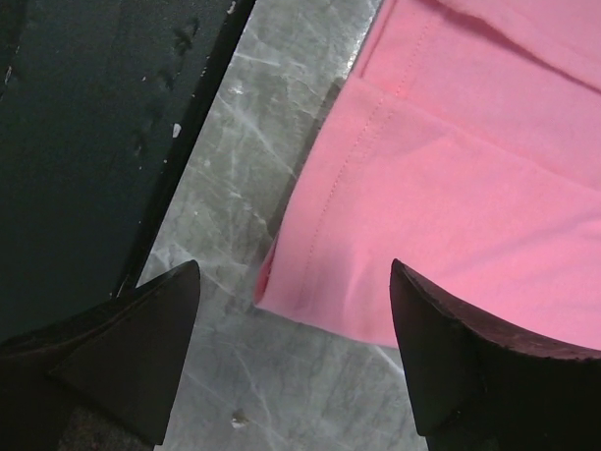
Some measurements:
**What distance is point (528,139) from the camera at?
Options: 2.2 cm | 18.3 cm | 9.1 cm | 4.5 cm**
18.3 cm

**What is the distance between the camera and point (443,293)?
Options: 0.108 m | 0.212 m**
0.108 m

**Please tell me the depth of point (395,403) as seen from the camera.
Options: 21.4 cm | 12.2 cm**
21.4 cm

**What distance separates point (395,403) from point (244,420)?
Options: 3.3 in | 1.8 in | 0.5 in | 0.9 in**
3.3 in

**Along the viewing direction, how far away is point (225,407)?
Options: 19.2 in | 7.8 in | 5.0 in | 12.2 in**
7.8 in

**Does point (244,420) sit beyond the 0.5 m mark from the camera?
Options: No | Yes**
No

